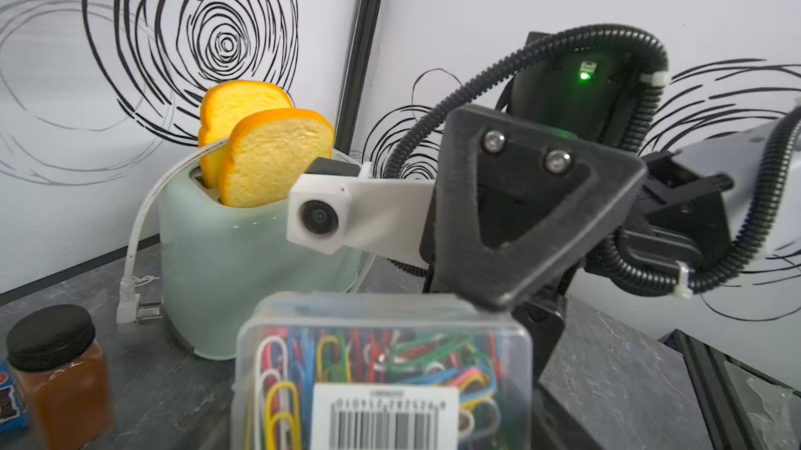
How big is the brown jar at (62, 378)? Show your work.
Actual size ~ 10.7 cm
Opposite edges: (38, 310), (86, 443)
Size in pixels = sqrt((86 - 38)**2 + (443 - 310)**2) = 141 px
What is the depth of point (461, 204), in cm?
9.7
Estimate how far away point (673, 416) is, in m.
0.431
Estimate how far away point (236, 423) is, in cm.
7.4
